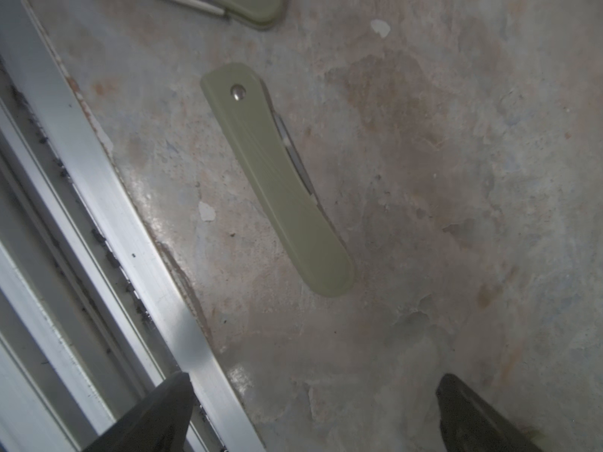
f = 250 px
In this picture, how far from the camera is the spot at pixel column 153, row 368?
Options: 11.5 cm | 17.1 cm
11.5 cm
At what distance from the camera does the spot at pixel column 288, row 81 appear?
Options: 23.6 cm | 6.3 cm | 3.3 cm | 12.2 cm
12.2 cm
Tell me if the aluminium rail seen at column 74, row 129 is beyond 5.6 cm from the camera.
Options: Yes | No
Yes
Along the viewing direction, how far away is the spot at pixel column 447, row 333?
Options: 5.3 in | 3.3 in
5.3 in
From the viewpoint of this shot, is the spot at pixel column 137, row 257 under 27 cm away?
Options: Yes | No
Yes
